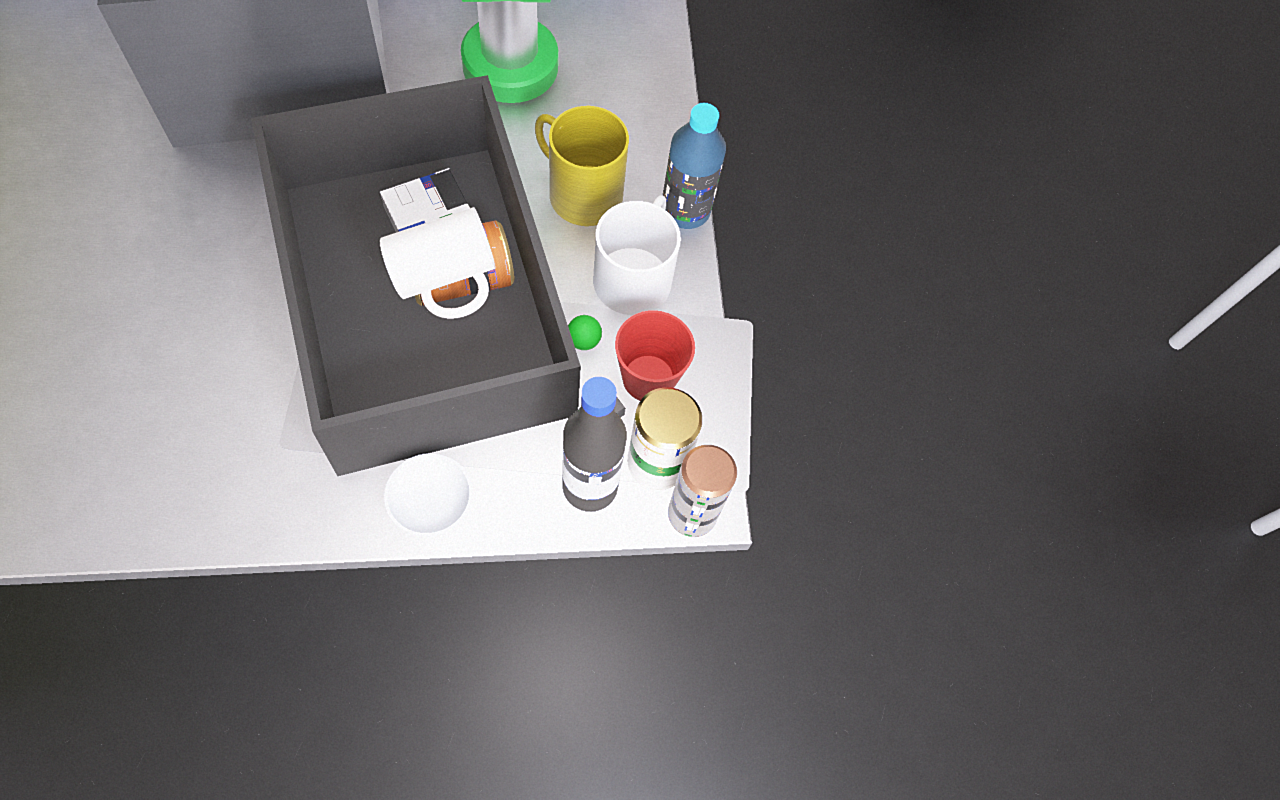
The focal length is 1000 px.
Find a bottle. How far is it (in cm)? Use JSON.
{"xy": [593, 448], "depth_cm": 90.5}
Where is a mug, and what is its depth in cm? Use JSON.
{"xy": [440, 259], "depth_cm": 100.5}
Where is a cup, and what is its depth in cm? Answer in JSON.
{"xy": [653, 351], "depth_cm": 111.6}
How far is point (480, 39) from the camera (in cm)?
123.0
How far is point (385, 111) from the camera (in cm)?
111.5
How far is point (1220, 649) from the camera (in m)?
1.699
